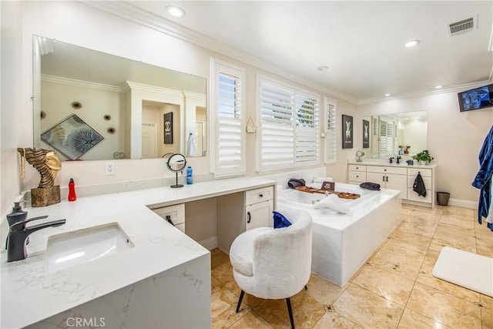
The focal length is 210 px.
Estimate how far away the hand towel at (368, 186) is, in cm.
368.0
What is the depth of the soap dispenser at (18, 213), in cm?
81.8
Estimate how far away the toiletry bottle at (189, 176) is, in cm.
232.0
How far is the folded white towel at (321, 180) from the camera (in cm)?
403.1
